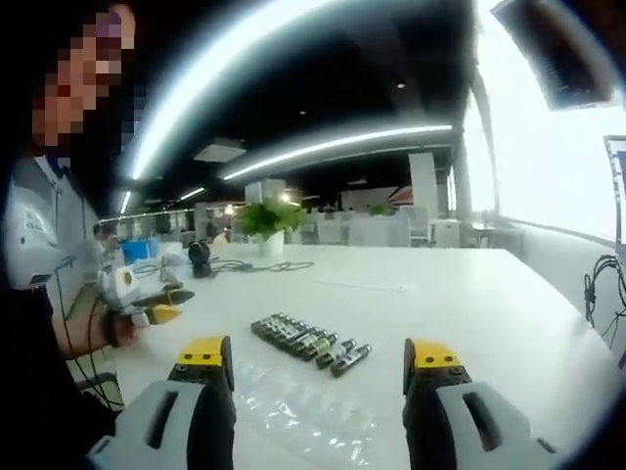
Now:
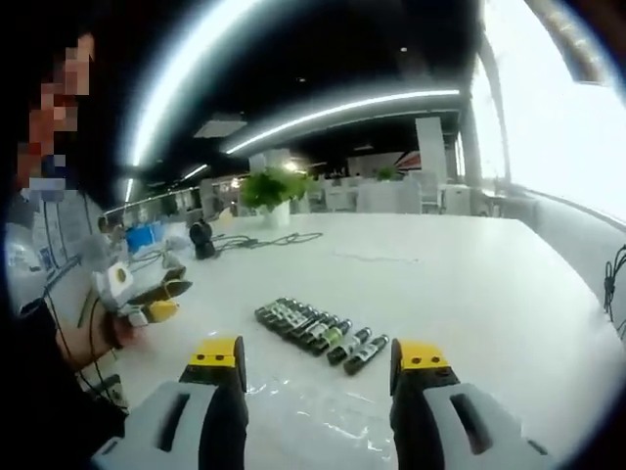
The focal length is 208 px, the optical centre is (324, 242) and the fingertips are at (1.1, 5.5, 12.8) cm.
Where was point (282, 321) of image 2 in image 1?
[276, 333]
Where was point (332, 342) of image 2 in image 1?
[320, 350]
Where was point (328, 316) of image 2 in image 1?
[317, 330]
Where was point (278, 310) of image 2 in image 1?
[272, 324]
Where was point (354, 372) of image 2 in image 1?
[340, 375]
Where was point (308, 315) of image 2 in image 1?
[300, 329]
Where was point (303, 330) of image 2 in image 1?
[295, 340]
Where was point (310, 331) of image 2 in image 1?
[301, 341]
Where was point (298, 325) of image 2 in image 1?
[291, 336]
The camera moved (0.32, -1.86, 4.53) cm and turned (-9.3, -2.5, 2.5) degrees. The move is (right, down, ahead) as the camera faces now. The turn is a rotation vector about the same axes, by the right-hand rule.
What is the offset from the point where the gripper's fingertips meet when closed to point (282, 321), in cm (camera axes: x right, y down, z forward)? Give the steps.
Same point in image 1: (276, 333)
Lens distortion: too large to triangulate
Depth ≈ 28.9 cm
Right of the camera ≈ -6.3 cm
Down from the camera ≈ 11.9 cm
Offset = (right, down, depth) − fingertips = (-6.3, 11.9, 28.9) − (1.1, 5.5, 12.8) = (-7.4, 6.4, 16.1) cm
Between the fingers? no
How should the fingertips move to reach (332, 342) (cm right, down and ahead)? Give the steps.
Same point in image 1: (320, 350)
Lens distortion: too large to triangulate
Depth ≈ 24.5 cm
Right of the camera ≈ 1.0 cm
Down from the camera ≈ 12.9 cm
Offset = (right, down, depth) − fingertips = (1.0, 12.9, 24.5) − (1.1, 5.5, 12.8) = (-0.1, 7.4, 11.7) cm
Between the fingers? no
